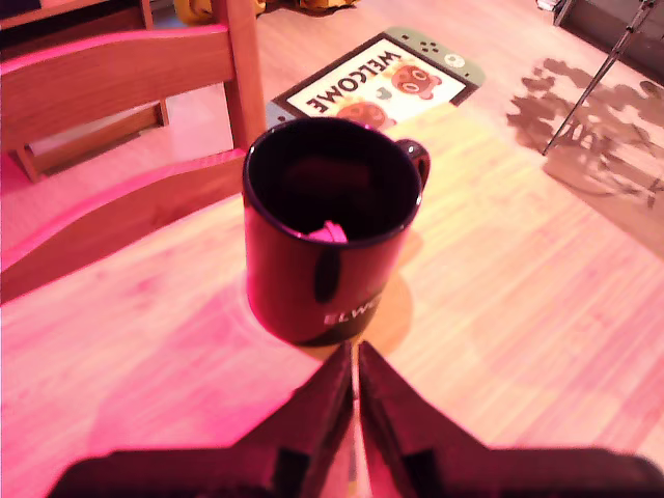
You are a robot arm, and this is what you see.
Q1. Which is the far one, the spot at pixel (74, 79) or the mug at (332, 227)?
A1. spot at pixel (74, 79)

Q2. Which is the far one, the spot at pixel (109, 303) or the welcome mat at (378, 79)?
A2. welcome mat at (378, 79)

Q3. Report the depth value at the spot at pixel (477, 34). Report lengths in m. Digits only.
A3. 2.019

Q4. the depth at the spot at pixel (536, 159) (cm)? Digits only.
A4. 157.1

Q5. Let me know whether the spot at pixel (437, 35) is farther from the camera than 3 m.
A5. no

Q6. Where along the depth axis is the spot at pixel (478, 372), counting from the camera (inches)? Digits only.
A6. 10.5

